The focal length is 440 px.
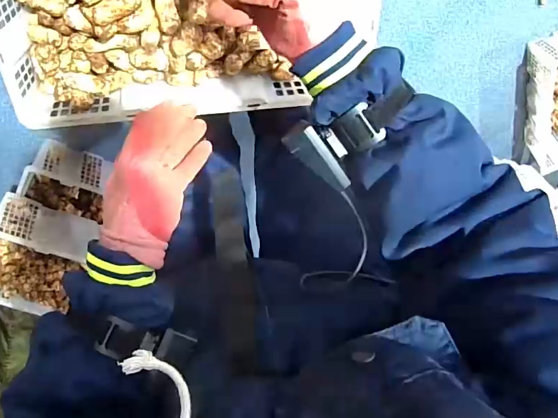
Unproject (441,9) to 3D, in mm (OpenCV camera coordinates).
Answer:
(443, -496, 1002)

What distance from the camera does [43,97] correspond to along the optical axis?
515 mm

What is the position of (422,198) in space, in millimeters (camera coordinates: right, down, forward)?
(119, -6, 348)

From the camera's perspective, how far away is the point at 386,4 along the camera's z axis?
0.977 meters

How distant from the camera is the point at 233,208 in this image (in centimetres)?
49.4

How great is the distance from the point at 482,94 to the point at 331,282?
109.3cm

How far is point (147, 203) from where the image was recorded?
0.367m

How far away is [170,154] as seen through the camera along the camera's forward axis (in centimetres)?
41.3

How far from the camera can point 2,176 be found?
41.89 inches

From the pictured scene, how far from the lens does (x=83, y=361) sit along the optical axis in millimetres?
307

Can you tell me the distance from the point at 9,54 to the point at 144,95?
186mm

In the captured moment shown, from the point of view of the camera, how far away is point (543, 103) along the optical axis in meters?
1.202

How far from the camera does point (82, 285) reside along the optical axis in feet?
1.071

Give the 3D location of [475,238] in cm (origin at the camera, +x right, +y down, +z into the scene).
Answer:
(15.9, 2.7, 32.6)

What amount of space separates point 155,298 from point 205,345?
63 mm
